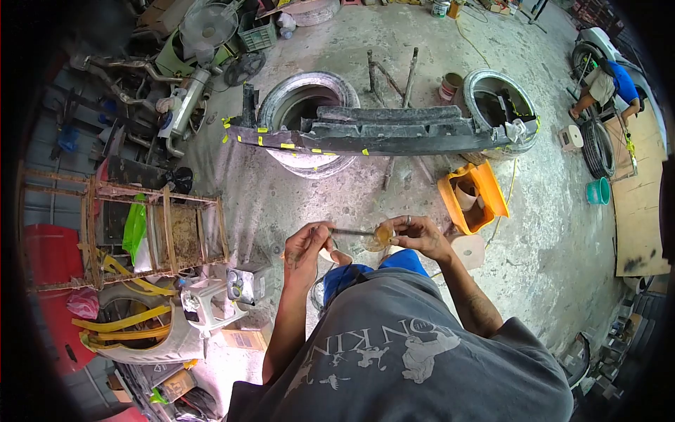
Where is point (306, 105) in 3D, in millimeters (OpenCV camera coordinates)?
(-325, -812, 1524)

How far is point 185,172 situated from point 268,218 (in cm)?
111.5

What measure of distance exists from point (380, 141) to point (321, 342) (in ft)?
2.275

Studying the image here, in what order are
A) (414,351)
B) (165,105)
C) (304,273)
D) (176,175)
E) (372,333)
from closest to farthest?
1. (414,351)
2. (372,333)
3. (304,273)
4. (165,105)
5. (176,175)

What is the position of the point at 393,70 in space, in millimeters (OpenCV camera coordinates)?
(386, -1180, 1527)

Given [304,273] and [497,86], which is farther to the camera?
[497,86]

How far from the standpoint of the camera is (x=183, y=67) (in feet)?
4.631

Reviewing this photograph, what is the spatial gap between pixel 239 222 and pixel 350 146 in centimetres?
124.7

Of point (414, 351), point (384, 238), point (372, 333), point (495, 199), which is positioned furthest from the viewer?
point (495, 199)

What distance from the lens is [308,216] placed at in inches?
59.66

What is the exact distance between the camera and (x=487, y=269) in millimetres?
1329

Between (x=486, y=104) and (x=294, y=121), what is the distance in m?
1.609

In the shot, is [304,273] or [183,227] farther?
[183,227]

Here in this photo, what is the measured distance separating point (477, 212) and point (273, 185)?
4.896 feet

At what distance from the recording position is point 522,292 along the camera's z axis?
1.265 metres

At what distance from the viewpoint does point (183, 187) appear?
5.242ft

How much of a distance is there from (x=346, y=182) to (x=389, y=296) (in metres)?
1.187

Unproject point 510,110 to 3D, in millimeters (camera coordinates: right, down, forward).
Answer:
(1083, -663, 1018)

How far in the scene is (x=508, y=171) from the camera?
1359 mm

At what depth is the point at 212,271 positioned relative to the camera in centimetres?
164.8

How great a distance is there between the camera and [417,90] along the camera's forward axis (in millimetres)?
1509

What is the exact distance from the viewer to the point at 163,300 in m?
1.428

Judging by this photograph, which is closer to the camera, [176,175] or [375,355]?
[375,355]
